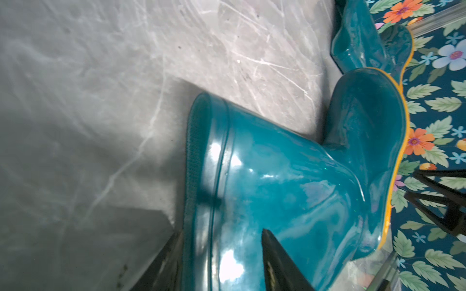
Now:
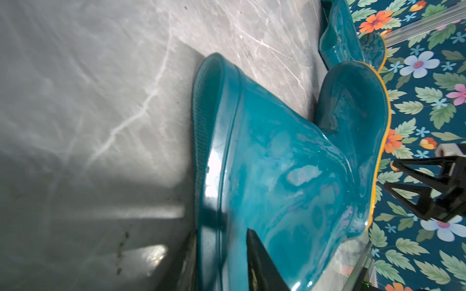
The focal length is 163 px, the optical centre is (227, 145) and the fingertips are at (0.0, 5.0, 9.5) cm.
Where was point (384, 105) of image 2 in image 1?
[401, 114]
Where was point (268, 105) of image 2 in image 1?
[262, 135]
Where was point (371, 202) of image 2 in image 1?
[385, 218]
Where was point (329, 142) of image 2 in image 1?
[334, 161]
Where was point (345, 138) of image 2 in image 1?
[355, 152]
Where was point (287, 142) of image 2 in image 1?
[285, 167]
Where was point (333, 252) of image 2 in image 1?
[338, 271]
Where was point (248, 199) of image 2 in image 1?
[243, 227]
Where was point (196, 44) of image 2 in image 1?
[190, 80]
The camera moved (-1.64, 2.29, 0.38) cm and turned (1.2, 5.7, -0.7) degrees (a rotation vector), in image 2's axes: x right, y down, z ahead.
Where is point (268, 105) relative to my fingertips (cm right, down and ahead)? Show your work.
Same point in image 1: (262, 135)
Lens distortion: small
Corrected for the turn = (262, 135) rotated by (-1.2, -5.7, 0.7) degrees = (245, 139)
Disparity in y = 139 − 105 = 34 px
Pixels from centre = 139 − 145 = -6 px
Depth = (focal length × move down − pixels from centre × move ahead) / disparity = (163 × 2.29 − (-6) × 0.38) / 34 = (373.27 − (-2.28)) / 34 = 375.55 / 34 = 11.0 cm
Right of the camera ≈ 2.8 cm
Down from the camera ≈ -2.5 cm
Offset = (right, down, depth) − fingertips = (2.8, -2.5, 11.0) − (0.0, 5.0, 9.5) = (2.8, -7.5, 1.5) cm
Between the fingers? no
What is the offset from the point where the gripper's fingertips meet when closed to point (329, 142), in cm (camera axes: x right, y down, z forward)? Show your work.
Same point in image 1: (334, 161)
Lens distortion: small, but non-square pixels can throw off triangulation
Depth by eye ≈ 18.2 cm
Right of the camera = (x − centre x) × depth / focal length = (329 − 227) × 18.2 / 163 = 11.4 cm
Down from the camera = (y − centre y) × depth / focal length = (142 − 145) × 18.2 / 163 = -0.3 cm
Offset = (right, down, depth) − fingertips = (11.4, -0.3, 18.2) − (0.0, 5.0, 9.5) = (11.4, -5.3, 8.7) cm
Between the fingers? no
